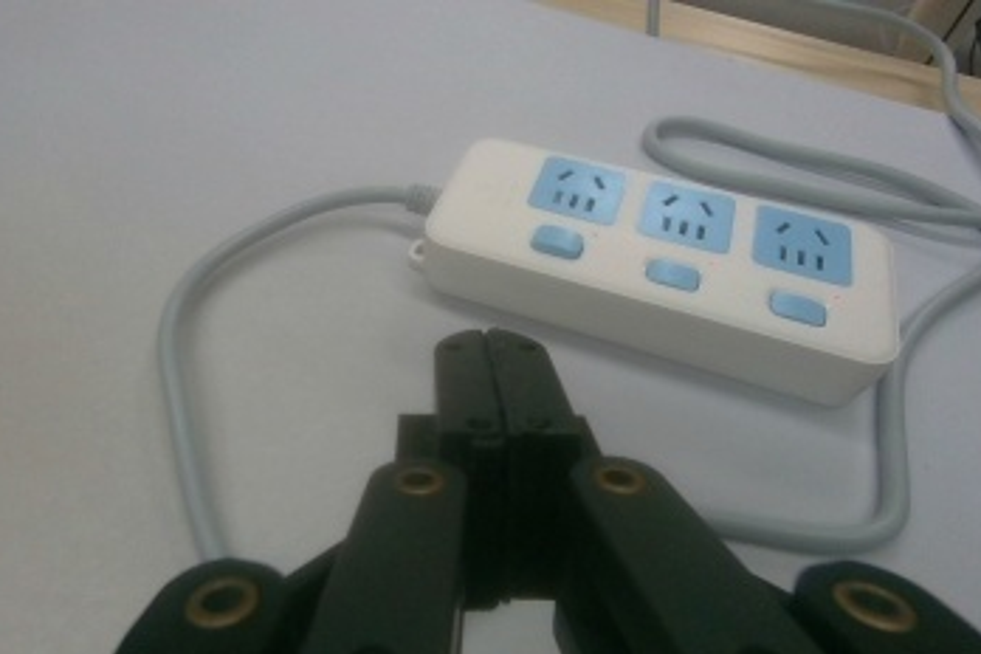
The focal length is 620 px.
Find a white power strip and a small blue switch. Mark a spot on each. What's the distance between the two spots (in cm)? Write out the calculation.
White power strip: at (723, 280), depth ≈ 21.3 cm
Small blue switch: at (556, 241), depth ≈ 22.2 cm
Gap across the image ≈ 5.8 cm
Depth gap = 22.2 - 21.3 = 0.9 cm
Total distance = sqrt(gap across the image^2 + depth gap^2) = sqrt(5.8^2 + 0.9^2) = 5.9 cm
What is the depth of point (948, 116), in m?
0.320
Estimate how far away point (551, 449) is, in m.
0.082
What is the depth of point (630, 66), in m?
0.349
